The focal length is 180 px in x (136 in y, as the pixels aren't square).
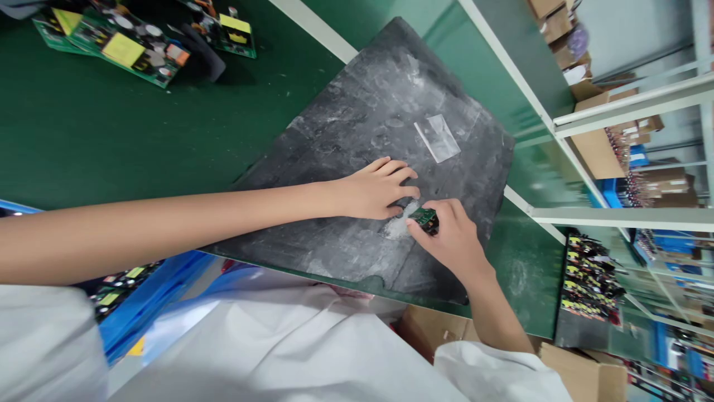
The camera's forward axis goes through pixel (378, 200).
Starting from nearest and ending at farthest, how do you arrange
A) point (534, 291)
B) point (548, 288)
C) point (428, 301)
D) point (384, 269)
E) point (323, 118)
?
point (323, 118)
point (384, 269)
point (428, 301)
point (534, 291)
point (548, 288)

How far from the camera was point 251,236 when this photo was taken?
0.618 ft

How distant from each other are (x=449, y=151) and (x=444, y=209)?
0.183m

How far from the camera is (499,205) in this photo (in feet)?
1.352

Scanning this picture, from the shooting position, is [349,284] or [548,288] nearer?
[349,284]

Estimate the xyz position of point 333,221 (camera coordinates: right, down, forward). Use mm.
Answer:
(-56, 35, 228)

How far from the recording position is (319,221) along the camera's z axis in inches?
8.69

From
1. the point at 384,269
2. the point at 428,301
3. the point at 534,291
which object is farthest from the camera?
the point at 534,291

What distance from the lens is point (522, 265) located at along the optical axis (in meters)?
0.461

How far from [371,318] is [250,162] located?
1.195 feet

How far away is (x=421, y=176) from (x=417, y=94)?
19.1 cm

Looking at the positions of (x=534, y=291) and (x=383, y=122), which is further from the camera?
(x=534, y=291)

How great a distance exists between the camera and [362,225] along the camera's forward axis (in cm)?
24.7

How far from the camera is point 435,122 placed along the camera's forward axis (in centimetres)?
32.2

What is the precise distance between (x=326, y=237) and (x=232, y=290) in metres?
0.231

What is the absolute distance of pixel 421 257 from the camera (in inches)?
11.44

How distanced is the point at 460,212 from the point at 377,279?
0.168 metres

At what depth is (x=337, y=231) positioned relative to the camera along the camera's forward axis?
23.1 centimetres

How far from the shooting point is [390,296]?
0.879 feet

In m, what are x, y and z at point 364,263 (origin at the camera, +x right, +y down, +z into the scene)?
(-0.018, 0.114, 0.245)

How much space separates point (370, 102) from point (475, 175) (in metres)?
0.271

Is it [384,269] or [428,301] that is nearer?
[384,269]

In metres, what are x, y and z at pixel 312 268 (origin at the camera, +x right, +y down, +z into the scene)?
(-0.077, 0.107, 0.214)
